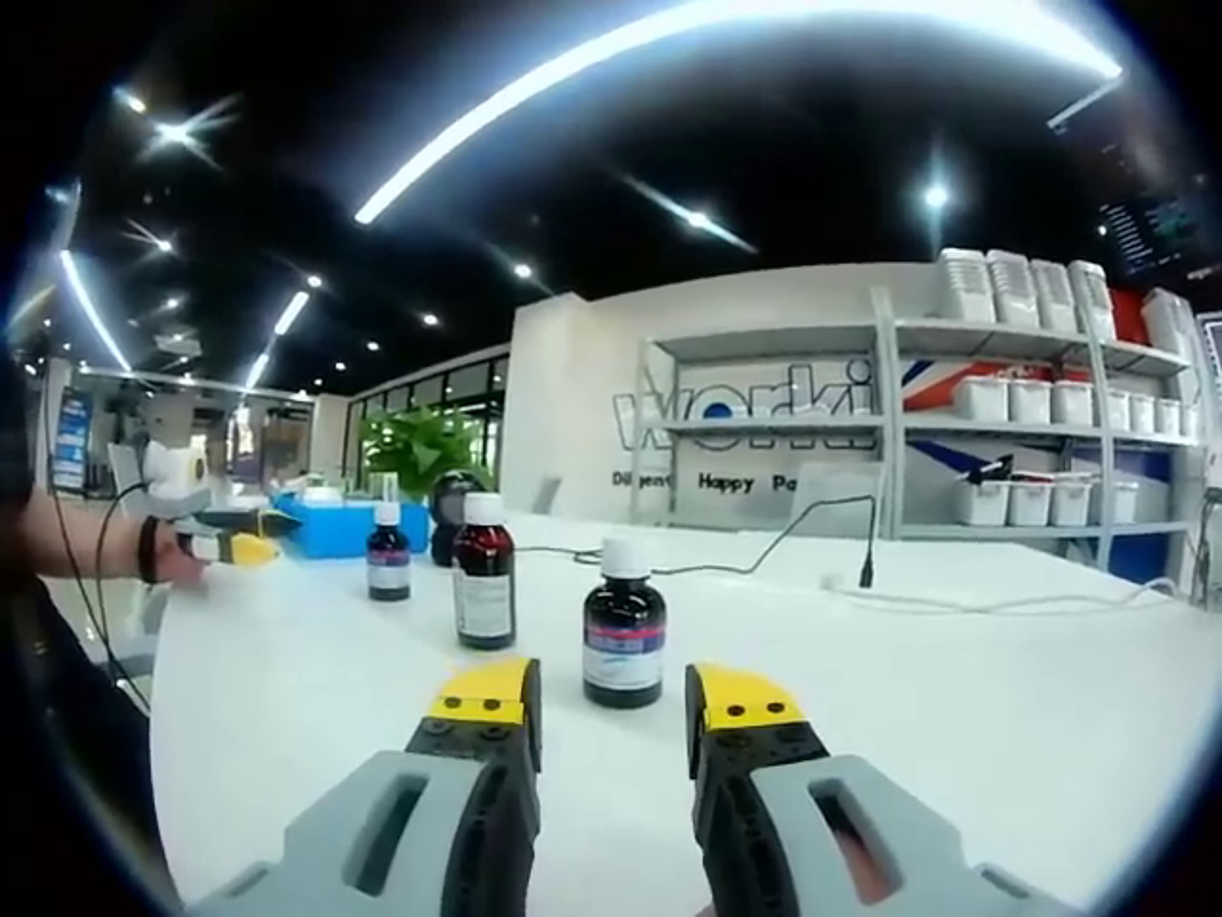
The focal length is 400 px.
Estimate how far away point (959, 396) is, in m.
1.70
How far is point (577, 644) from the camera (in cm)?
29.3
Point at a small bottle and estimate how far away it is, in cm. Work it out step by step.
Location: (625, 610)
Edge pixels: (584, 621), (664, 624)
Size in the image = √((664 - 584)² + (624 - 621)²) = 80 px
Real size ≈ 4.3 cm
Depth = focal length × real size / size in the image = 400 × 4.3 / 80 = 21.5 cm
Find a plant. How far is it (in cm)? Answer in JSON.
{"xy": [417, 444], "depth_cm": 81.9}
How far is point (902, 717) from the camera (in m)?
0.15
